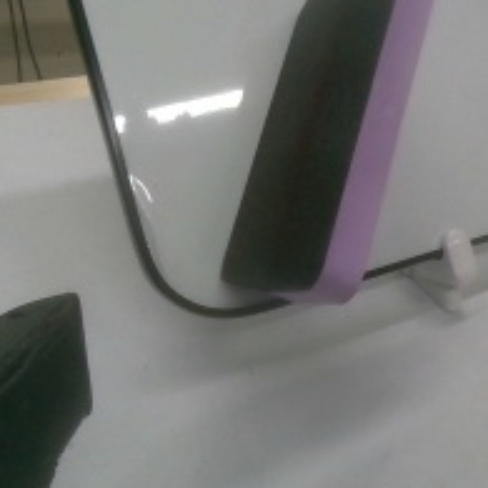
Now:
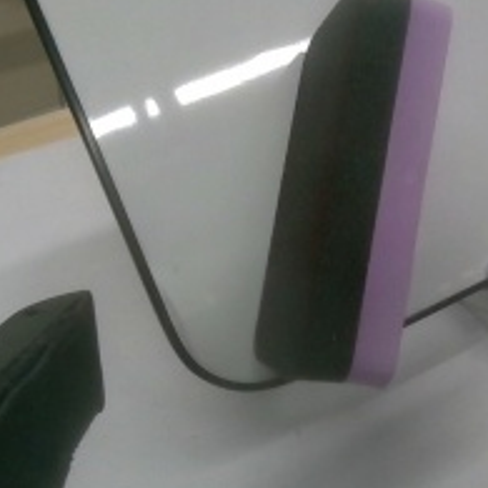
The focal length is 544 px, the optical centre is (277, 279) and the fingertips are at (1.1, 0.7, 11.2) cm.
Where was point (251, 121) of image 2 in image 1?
[242, 71]
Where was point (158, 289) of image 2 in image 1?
[136, 202]
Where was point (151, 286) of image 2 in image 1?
[129, 202]
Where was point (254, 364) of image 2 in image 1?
[219, 289]
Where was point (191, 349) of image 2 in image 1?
[160, 265]
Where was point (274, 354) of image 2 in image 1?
[243, 269]
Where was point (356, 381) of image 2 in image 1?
[321, 291]
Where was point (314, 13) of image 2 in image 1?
out of view
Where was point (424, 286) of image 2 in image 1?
[383, 245]
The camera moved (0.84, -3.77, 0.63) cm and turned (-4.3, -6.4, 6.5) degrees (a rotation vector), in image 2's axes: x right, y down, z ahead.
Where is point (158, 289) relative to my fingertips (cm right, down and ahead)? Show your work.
Same point in image 1: (136, 202)
Lens distortion: small
Corrected for the turn = (136, 202) rotated by (4.3, 6.4, -6.5) degrees = (188, 175)
Disparity in y = 175 − 289 = -114 px
Pixels from centre = 175 − 279 = -104 px
Depth = (focal length × move down − pixels from centre × move ahead) ÷ disparity = (544 × (-3.77) − (-104) × 0.63) ÷ (-114) = (-2050.88 − (-65.52)) ÷ (-114) = -1985.36 ÷ (-114) = 17.4 cm
Right of the camera = (x − centre x) × depth ÷ focal length = (158 − 277) × 17.4 ÷ 544 = -3.8 cm
Down from the camera = (y − centre y) × depth ÷ focal length = (289 − 279) × 17.4 ÷ 544 = 0.3 cm
From the fingertips = (right, down, depth) − fingertips = (-3.8, 0.3, 17.4) − (1.1, 0.7, 11.2) = (-4.9, -0.4, 6.2) cm
Between the fingers? no
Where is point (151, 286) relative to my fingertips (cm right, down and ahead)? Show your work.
Same point in image 1: (129, 202)
Lens distortion: small
Corrected for the turn = (129, 202) rotated by (4.3, 6.4, -6.5) degrees = (181, 176)
Disparity in y = 176 − 286 = -110 px
Pixels from centre = 176 − 279 = -103 px
Depth = (focal length × move down − pixels from centre × move ahead) ÷ disparity = (544 × (-3.77) − (-103) × 0.63) ÷ (-110) = (-2050.88 − (-64.89)) ÷ (-110) = -1985.99 ÷ (-110) = 18.1 cm
Right of the camera = (x − centre x) × depth ÷ focal length = (151 − 277) × 18.1 ÷ 544 = -4.2 cm
Down from the camera = (y − centre y) × depth ÷ focal length = (286 − 279) × 18.1 ÷ 544 = 0.2 cm
From the fingertips = (right, down, depth) − fingertips = (-4.2, 0.2, 18.1) − (1.1, 0.7, 11.2) = (-5.3, -0.5, 6.9) cm
Between the fingers? no
